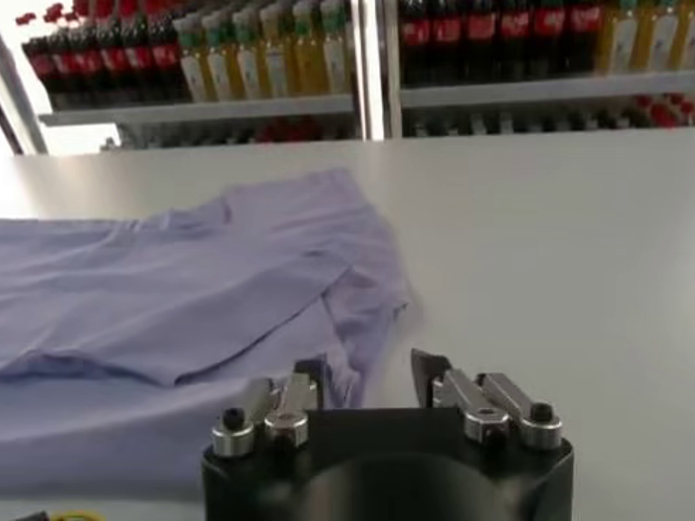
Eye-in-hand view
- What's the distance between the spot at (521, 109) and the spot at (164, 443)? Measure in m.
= 1.246
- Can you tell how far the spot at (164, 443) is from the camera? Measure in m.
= 0.257
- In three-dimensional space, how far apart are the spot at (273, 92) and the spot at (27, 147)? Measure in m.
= 0.727
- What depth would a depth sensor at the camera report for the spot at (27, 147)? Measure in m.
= 1.314
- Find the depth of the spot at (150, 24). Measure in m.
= 1.135
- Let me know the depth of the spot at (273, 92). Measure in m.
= 1.160
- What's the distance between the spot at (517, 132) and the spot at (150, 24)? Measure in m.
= 0.936
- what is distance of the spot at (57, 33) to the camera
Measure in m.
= 1.190
